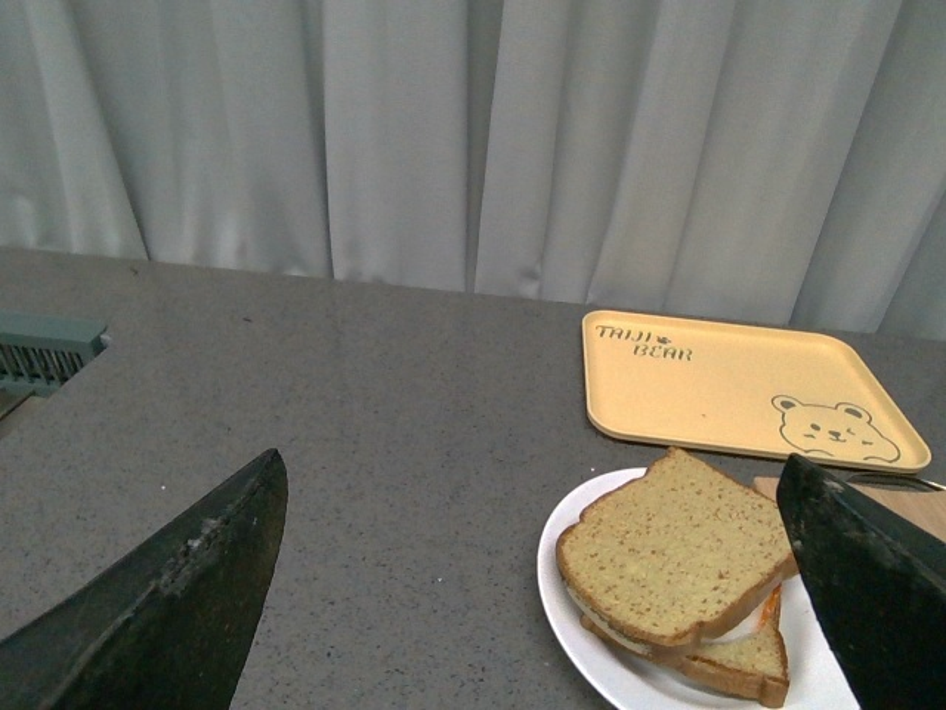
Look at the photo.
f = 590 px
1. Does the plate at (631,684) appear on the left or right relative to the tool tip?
Right.
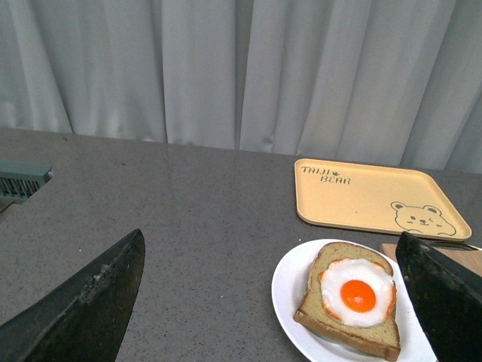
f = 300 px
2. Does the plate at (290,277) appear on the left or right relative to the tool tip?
Right.
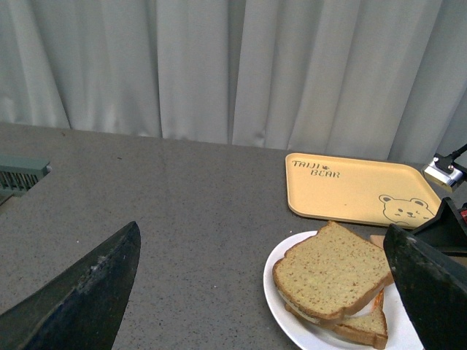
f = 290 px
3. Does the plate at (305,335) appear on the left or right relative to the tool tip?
Right.
